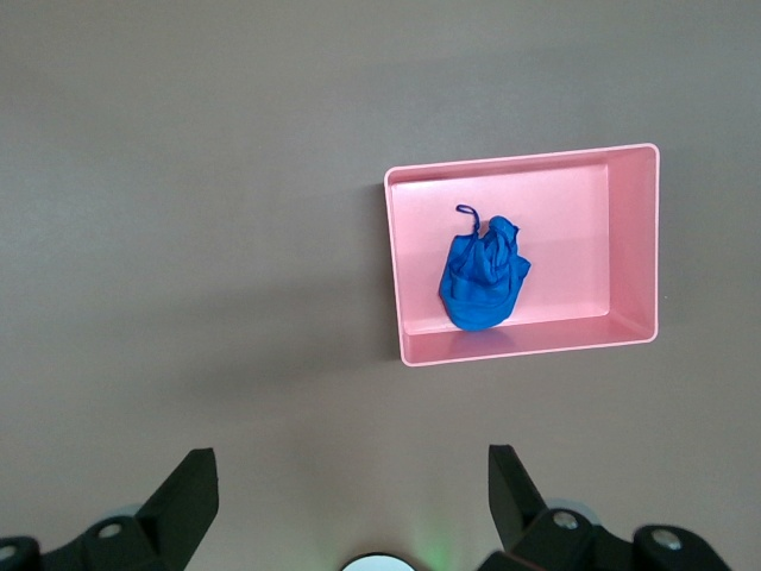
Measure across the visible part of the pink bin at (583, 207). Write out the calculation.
True span ≈ 33.3 cm
Edges: (393, 267), (656, 243)
Apparent span = sqrt((656 - 393)^2 + (267 - 243)^2) = 264 px
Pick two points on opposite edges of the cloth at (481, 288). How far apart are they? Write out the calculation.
True span ≈ 16.4 cm
Edges: (473, 330), (497, 216)
Apparent span = sqrt((497 - 473)^2 + (330 - 216)^2) = 116 px
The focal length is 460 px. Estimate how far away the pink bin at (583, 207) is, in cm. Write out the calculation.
Depth = focal length * true span / apparent span = 460 * 33.3 / 264 = 58.0 cm
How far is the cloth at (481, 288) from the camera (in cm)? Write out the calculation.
Depth = focal length * true span / apparent span = 460 * 16.4 / 116 = 65.0 cm
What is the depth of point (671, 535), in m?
0.095
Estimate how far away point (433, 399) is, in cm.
68.2
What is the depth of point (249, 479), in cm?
70.5
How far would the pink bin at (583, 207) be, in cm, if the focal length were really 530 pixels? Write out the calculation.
Depth = focal length * true span / apparent span = 530 * 33.3 / 264 = 66.9 cm
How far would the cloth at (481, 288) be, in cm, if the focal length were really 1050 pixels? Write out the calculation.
Depth = focal length * true span / apparent span = 1050 * 16.4 / 116 = 148.4 cm
